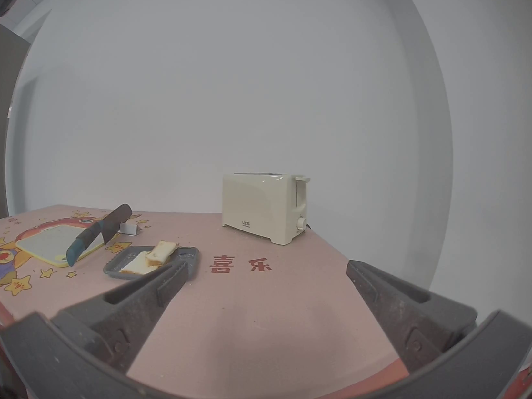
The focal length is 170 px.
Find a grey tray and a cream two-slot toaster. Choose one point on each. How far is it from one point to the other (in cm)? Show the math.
Grey tray: at (188, 255), depth ≈ 29.4 cm
Cream two-slot toaster: at (266, 205), depth ≈ 38.7 cm
Gap across the image ≈ 17.5 cm
Depth gap = 38.7 - 29.4 = 9.3 cm
Distance = sqrt(gap across the image^2 + depth gap^2) = sqrt(17.5^2 + 9.3^2) = 19.8 cm
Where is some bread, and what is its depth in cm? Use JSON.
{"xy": [158, 257], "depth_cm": 23.9}
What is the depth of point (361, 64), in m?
0.704
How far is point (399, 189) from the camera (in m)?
0.794
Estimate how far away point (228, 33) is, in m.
0.585
